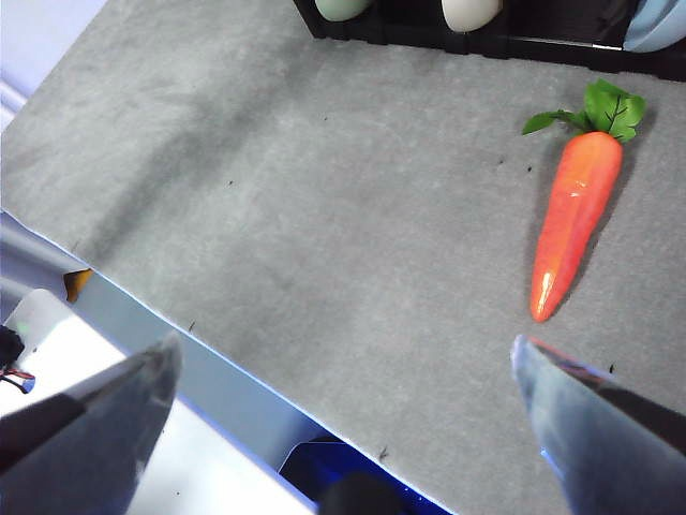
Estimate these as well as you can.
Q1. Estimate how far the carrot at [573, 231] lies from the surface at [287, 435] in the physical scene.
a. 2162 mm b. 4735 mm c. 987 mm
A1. c

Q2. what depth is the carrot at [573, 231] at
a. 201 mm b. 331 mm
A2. b

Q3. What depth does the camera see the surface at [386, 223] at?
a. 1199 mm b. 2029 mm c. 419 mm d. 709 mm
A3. c

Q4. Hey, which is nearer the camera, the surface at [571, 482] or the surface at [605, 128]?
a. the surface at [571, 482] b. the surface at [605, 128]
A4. a

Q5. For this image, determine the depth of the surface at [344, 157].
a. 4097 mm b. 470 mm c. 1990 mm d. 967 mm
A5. b

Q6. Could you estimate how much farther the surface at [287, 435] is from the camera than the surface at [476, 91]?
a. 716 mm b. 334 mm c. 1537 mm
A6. a

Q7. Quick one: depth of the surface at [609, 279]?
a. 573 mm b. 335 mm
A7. b

